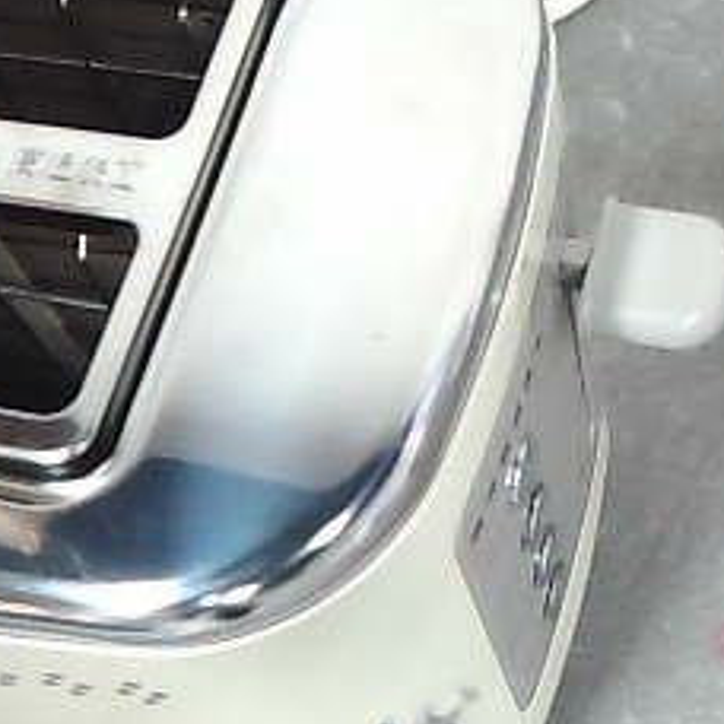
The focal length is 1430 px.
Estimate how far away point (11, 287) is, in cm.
27.1
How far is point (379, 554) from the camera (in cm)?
21.4
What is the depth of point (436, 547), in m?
0.23
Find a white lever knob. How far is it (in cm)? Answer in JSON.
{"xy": [665, 268], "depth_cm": 27.0}
